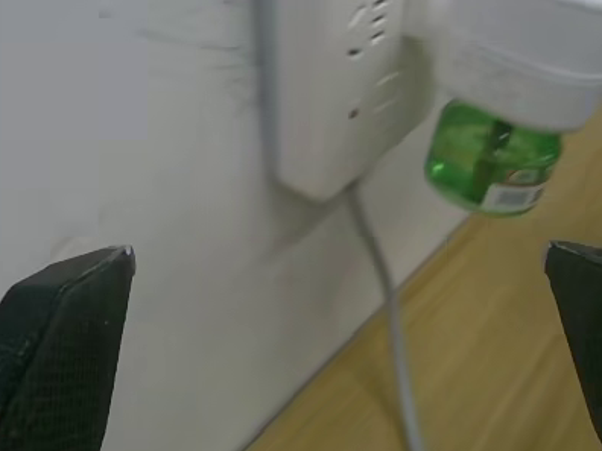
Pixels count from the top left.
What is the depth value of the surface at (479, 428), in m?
roughly 0.373 metres
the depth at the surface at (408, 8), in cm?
roughly 21.5 centimetres
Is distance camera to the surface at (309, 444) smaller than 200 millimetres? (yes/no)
no
